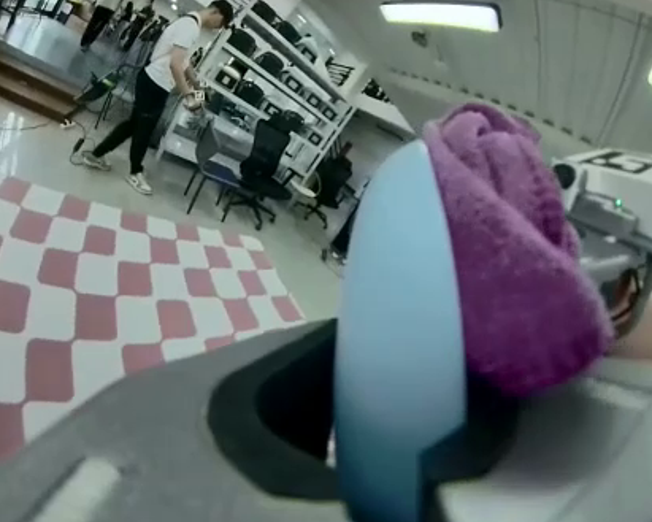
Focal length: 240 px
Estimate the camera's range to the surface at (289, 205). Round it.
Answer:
12 feet
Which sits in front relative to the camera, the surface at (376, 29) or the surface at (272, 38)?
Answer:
the surface at (272, 38)
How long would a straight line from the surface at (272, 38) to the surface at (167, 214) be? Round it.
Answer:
7 feet
